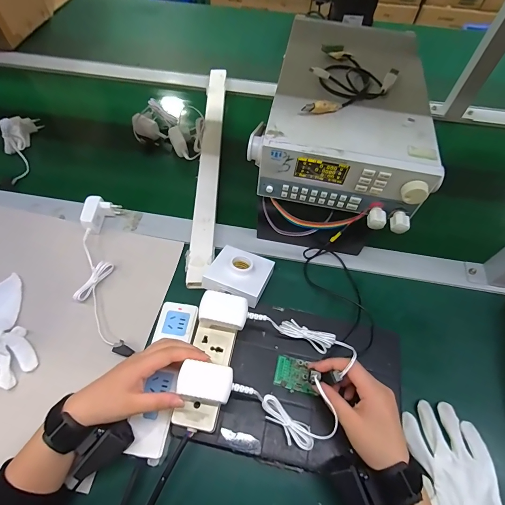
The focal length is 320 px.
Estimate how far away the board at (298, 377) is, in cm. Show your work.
Edge pixels: (279, 355), (317, 395)
Physical span ≈ 7.4 cm
Span in the image = √((317 − 279)² + (395 − 355)²) = 55 px
Depth = focal length × physical span / span in the image = 320 × 7.4 / 55 = 43.1 cm
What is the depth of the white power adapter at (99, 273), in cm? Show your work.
Edge pixels: (97, 195), (104, 342)
Physical span ≈ 23.6 cm
Span in the image = √((104 − 97)² + (342 − 195)²) = 147 px
Depth = focal length × physical span / span in the image = 320 × 23.6 / 147 = 51.4 cm
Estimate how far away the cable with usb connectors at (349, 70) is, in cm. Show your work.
Edge pixels: (309, 70), (398, 70)
Physical span ≈ 12.4 cm
Span in the image = 398 − 309 = 89 px
Depth = focal length × physical span / span in the image = 320 × 12.4 / 89 = 44.6 cm
